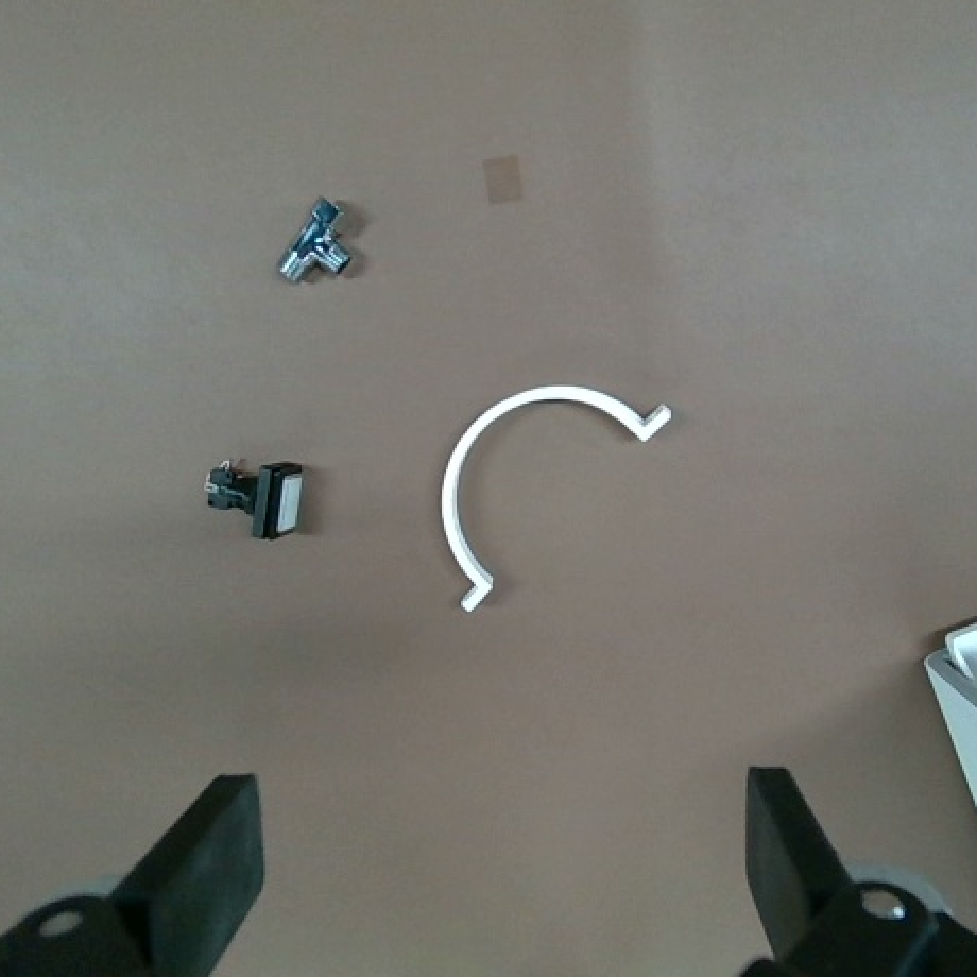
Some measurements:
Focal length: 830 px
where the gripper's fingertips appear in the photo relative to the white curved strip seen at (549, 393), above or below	below
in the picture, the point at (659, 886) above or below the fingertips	below
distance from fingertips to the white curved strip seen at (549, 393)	17in
